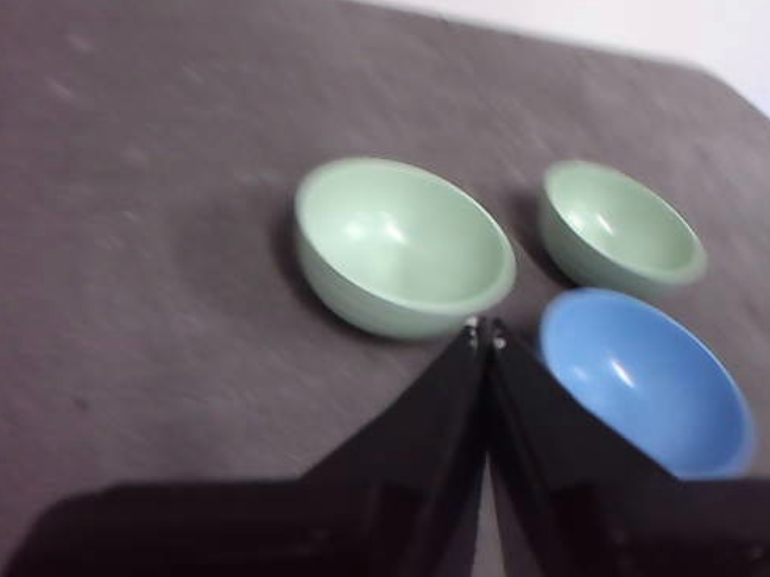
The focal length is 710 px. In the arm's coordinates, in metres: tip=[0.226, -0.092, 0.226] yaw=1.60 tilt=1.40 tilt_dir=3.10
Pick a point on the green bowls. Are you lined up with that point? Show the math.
Green bowls: pixel (403, 246)
Going straight down, the gripper lands: below the picture
Gap right in the picture ≈ 0.019 m
Gap up in the picture ≈ 0.306 m
Picture right, in the arm's axes = (cos(yaw), sin(yaw)) = (cos(1.60), sin(1.60)) = (-0.029, 1.000)
Picture up, in the arm's axes = (-sin(yaw), cos(yaw)) = (-1.000, -0.029)
Move = gap right × picture right + gap up × picture up = 0.019 × (-0.029, 1.000) + 0.306 × (-1.000, -0.029) = (-0.307, 0.010) m
Target = tip + move = (0.226, -0.092) + (-0.307, 0.010) = (-0.081, -0.082) m
Distance to move = √((-0.307)² + 0.010²) = 0.307 m
Lined up (within 0.02 m)? 0.307 ≥ 0.02, so no
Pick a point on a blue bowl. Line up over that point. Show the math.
Blue bowl: pixel (647, 382)
Going straight down, the gripper lands: below the picture
Gap right in the picture ≈ 0.198 m
Gap up in the picture ≈ 0.249 m
Picture right, in the arm's axes = (cos(yaw), sin(yaw)) = (cos(1.60), sin(1.60)) = (-0.029, 1.000)
Picture up, in the arm's axes = (-sin(yaw), cos(yaw)) = (-1.000, -0.029)
Move = gap right × picture right + gap up × picture up = 0.198 × (-0.029, 1.000) + 0.249 × (-1.000, -0.029) = (-0.255, 0.191) m
Target = tip + move = (0.226, -0.092) + (-0.255, 0.191) = (-0.029, 0.099) m
Distance to move = √((-0.255)² + 0.191²) = 0.319 m
Lined up to begin with (within 0.02 m)? 0.319 ≥ 0.02, so no
